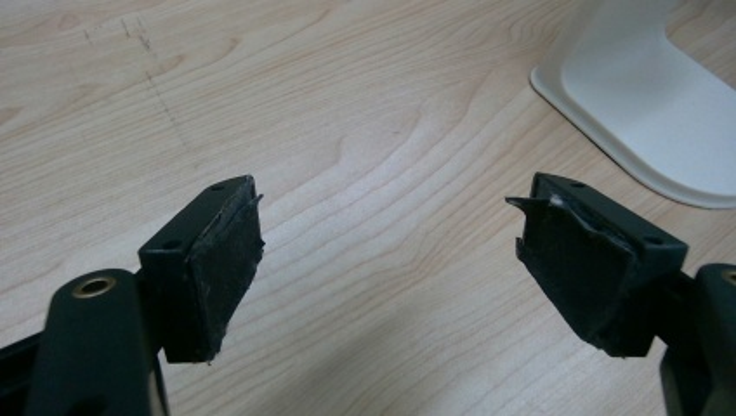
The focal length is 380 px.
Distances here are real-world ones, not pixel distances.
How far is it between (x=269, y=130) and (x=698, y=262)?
22.3cm

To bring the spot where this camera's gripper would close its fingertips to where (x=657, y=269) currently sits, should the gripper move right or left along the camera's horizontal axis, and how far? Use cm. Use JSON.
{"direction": "right", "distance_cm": 4.9}

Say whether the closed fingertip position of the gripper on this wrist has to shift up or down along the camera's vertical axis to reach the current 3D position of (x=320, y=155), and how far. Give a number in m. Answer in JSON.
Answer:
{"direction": "up", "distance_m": 0.023}

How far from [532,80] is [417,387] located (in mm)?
189

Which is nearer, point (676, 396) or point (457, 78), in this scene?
point (676, 396)

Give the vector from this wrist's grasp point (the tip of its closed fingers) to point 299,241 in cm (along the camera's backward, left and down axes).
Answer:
(-6.1, 3.5, 2.0)

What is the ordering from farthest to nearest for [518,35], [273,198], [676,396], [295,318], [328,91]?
1. [518,35]
2. [328,91]
3. [273,198]
4. [295,318]
5. [676,396]

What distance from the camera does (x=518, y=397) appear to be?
0.478 feet

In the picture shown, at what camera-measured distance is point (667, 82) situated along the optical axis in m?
0.227

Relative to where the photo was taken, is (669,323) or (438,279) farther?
(438,279)

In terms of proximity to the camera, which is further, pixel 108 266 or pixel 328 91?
pixel 328 91

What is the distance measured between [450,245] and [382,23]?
0.524 feet

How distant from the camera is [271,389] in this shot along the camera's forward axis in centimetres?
14.0

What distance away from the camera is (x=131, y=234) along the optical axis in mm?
163

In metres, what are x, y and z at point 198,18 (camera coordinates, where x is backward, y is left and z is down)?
(-0.234, 0.106, -0.119)

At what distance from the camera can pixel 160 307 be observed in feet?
0.238

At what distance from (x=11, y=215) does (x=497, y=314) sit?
214 millimetres

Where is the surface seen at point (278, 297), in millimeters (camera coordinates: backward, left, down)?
(-156, 37, 37)

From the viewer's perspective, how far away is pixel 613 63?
0.223 metres

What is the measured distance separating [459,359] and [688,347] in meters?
0.095

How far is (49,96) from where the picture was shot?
0.194 m

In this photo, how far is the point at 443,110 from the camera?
215 millimetres

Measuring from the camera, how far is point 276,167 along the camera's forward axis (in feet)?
0.613

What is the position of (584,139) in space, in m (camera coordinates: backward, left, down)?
(-0.215, -0.124, -0.040)

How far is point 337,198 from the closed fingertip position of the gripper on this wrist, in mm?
76

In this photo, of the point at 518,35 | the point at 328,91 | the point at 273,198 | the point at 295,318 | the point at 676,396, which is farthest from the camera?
the point at 518,35

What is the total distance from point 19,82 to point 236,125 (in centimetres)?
11.7
